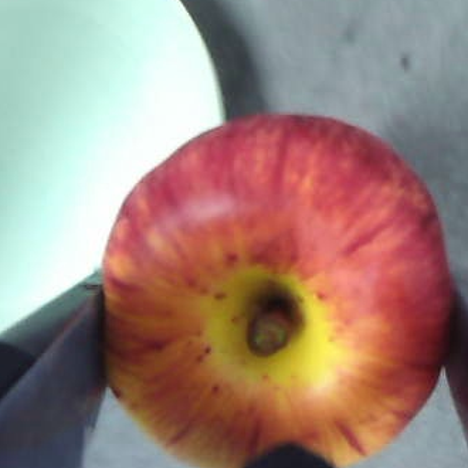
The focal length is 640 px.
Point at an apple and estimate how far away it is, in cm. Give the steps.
Pixel: (278, 288)
Edge pixels: (105, 299), (452, 288)
Size in the image = √((452 − 105)² + (299 − 288)²) = 347 px
Actual size ≈ 6.1 cm
Depth = focal length × actual size / size in the image = 640 × 6.1 / 347 = 11.3 cm
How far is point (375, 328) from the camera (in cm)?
10.8
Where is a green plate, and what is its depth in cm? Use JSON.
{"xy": [10, 67], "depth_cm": 27.9}
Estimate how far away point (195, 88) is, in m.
0.247
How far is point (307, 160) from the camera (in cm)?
11.1
